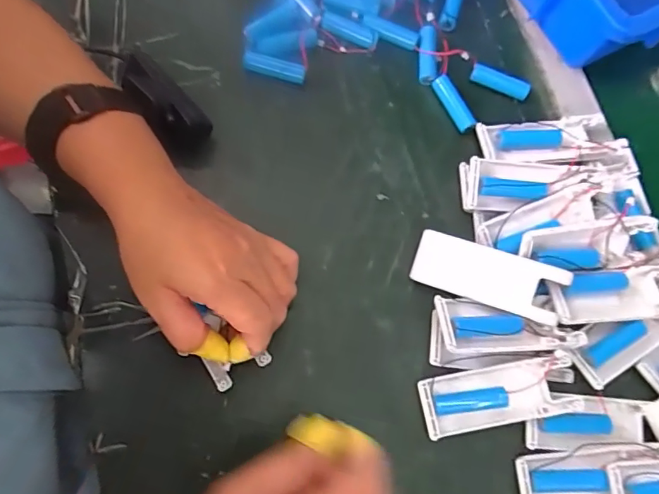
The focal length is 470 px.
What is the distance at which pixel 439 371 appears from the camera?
1.107 ft

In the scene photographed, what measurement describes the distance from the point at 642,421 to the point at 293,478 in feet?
0.877

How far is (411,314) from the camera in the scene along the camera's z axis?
353mm

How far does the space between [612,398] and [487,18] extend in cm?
33.0

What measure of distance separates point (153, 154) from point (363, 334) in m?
0.187

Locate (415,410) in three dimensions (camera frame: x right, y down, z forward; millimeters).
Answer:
(60, 113, 328)

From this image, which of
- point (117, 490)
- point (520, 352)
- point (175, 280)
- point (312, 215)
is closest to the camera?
point (175, 280)

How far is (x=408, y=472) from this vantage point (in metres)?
0.317

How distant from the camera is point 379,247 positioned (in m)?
0.364

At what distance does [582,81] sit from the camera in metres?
0.412

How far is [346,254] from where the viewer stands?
36.0 centimetres

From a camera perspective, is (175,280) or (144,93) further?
(144,93)

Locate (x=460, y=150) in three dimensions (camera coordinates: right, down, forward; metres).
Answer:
(0.106, -0.078, 0.386)

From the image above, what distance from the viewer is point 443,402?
1.073 feet

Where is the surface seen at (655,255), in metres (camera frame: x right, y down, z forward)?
(0.252, 0.007, 0.367)

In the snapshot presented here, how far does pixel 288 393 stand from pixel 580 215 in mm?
252

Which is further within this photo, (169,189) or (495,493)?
(495,493)

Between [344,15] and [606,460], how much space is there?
0.393 metres

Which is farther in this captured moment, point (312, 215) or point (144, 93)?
point (312, 215)

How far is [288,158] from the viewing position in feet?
1.233

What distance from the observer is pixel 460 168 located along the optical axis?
374 mm

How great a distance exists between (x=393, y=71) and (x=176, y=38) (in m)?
0.178

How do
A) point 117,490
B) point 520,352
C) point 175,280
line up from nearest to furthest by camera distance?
1. point 175,280
2. point 117,490
3. point 520,352
